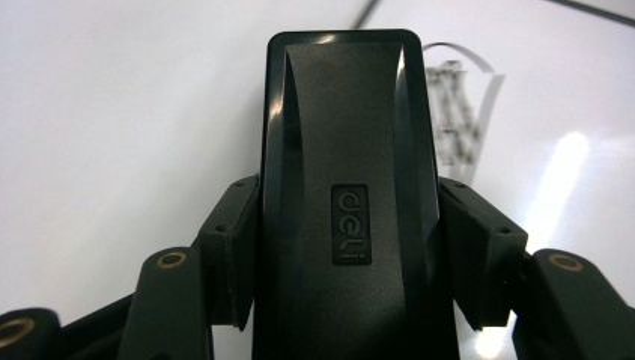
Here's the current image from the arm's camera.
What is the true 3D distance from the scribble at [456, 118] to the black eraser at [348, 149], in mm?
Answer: That's roughly 67 mm.
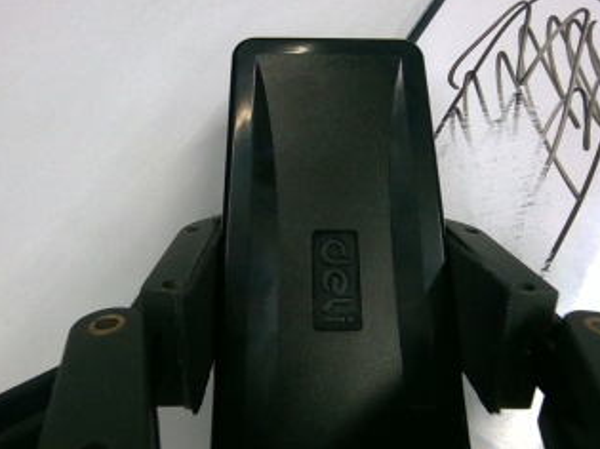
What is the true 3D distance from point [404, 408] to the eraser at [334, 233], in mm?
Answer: That's roughly 34 mm.
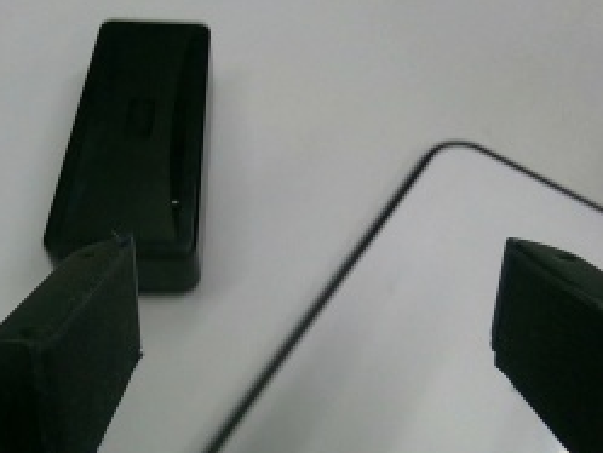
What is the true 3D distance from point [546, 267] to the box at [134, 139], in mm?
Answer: That's roughly 152 mm.
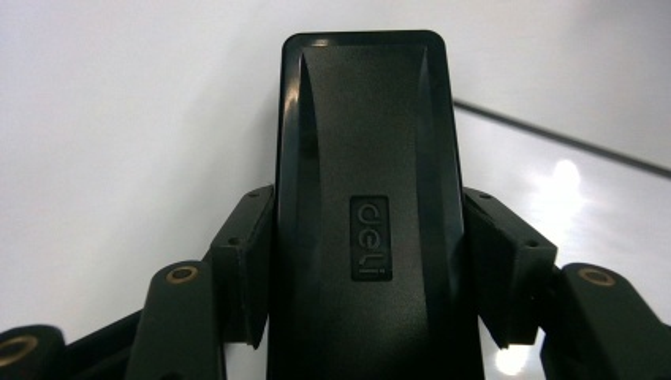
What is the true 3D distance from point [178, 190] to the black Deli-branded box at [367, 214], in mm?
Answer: That's roughly 92 mm.
